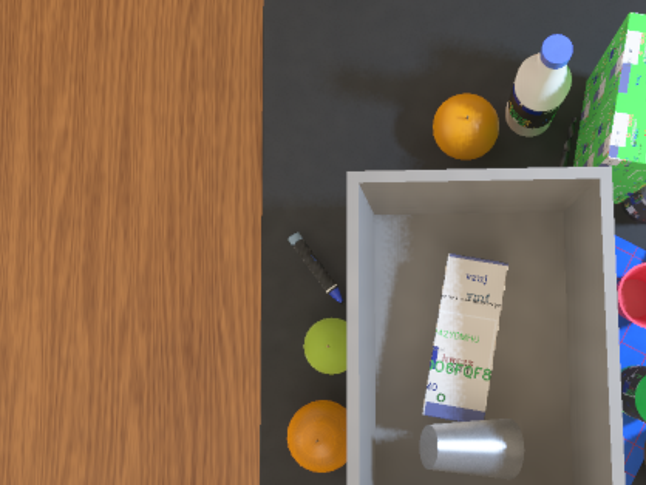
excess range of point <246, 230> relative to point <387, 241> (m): 0.706
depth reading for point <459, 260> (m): 0.898
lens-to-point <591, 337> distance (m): 0.794
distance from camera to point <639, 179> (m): 0.805
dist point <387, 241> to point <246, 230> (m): 0.747
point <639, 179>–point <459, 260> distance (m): 0.218
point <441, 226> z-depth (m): 0.973
